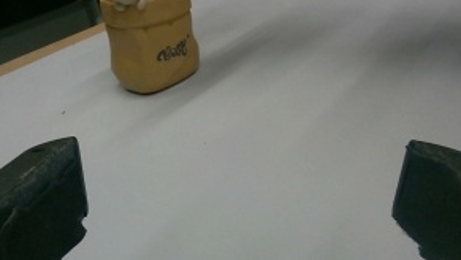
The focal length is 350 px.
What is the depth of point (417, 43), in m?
0.34
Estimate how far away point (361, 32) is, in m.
0.38
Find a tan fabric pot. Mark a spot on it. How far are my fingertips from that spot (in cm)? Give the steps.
Where the fingertips would meet: pixel (246, 174), depth ≈ 11.2 cm
Tan fabric pot: pixel (151, 37), depth ≈ 28.6 cm
Ahead = object depth - fingertip depth = 28.6 - 11.2 = 17.4 cm
Right of the fingertips ≈ -6.3 cm
Down from the fingertips ≈ -11.1 cm
Straight-line distance = √(ahead² + right² + down²) = √(17.4² + (-6.3)² + (-11.1)²) = 21.6 cm
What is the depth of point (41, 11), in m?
1.61
